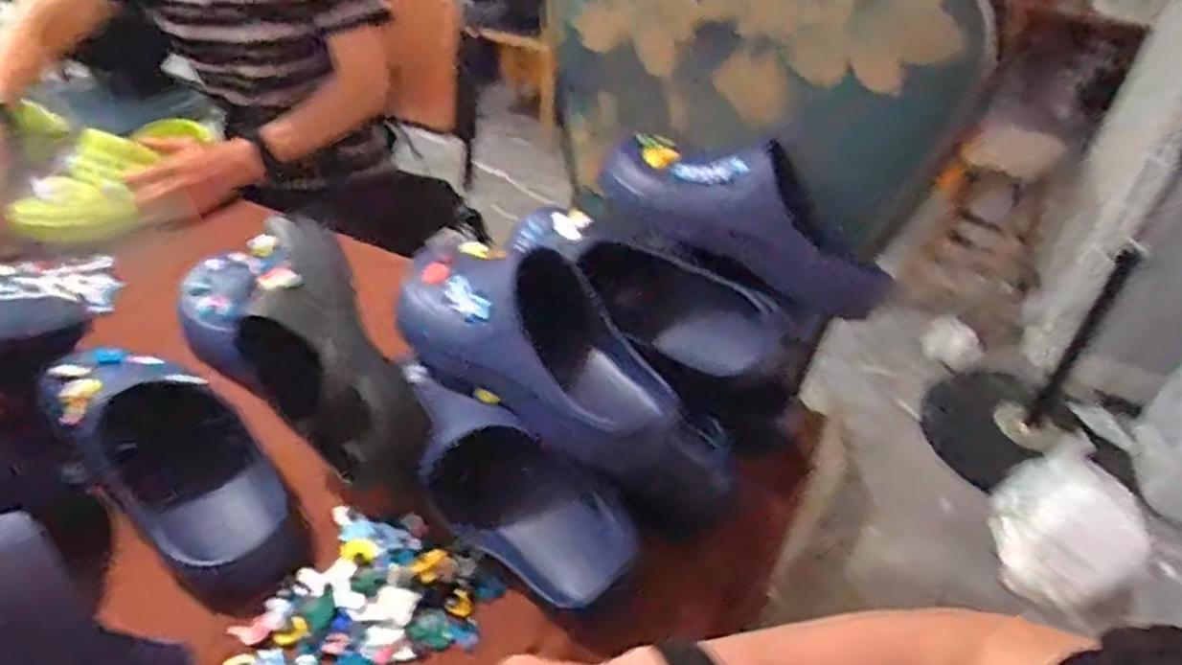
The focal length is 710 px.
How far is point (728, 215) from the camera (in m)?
0.608
